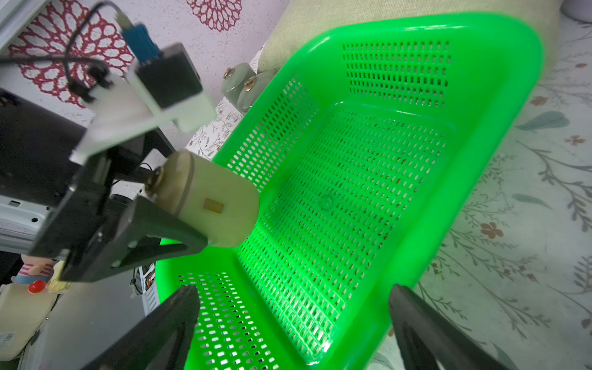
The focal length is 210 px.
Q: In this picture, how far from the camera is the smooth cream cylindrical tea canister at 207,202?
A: around 18.0cm
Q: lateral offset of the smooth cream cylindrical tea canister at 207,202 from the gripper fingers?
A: left: 7.6cm
